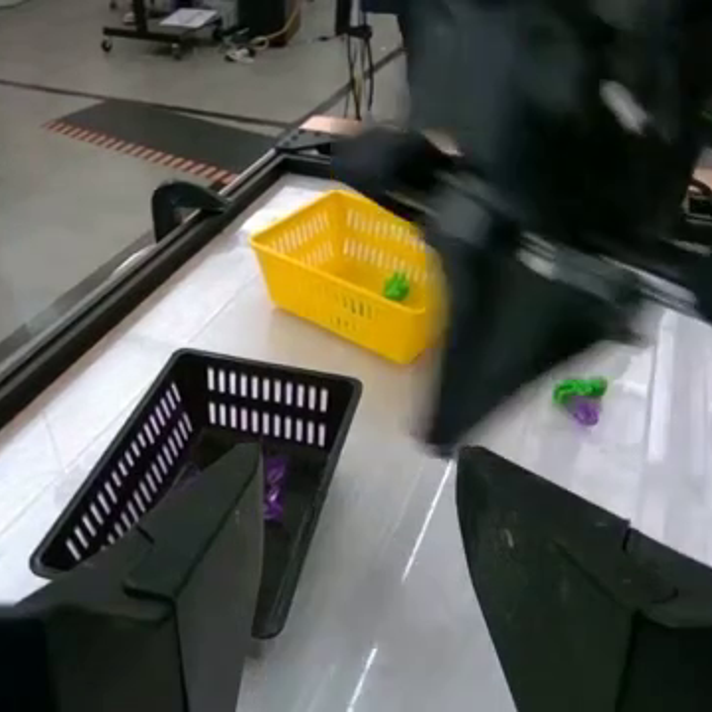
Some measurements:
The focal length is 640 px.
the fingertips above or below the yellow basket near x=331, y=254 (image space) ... below
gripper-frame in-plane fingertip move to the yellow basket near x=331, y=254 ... 1.1cm right / 4.4cm down
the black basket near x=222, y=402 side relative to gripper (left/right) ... left
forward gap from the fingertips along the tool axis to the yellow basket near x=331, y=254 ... 44.2cm
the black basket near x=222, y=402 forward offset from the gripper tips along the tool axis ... 25.6cm
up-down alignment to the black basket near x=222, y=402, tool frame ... 9.8cm down
